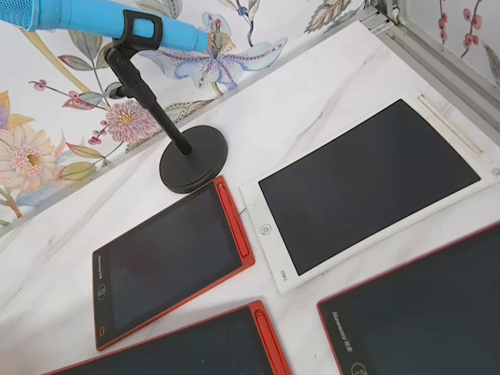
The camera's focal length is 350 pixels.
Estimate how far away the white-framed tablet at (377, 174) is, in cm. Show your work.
Real size ≈ 25.4 cm
Opposite edges: (258, 237), (462, 131)
Size in the image = √((462 - 258)² + (237 - 131)²) = 230 px
Distance from the camera = focal length · real size / size in the image = 350 · 25.4 / 230 = 38.7 cm
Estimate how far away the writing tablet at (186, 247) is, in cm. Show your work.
Real size ≈ 22.5 cm
Opposite edges: (94, 301), (239, 218)
Size in the image = √((239 - 94)² + (301 - 218)²) = 167 px
Distance from the camera = focal length · real size / size in the image = 350 · 22.5 / 167 = 47.2 cm
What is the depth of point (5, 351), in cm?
48.9
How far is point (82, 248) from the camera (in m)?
0.537
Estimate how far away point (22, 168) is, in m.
0.604
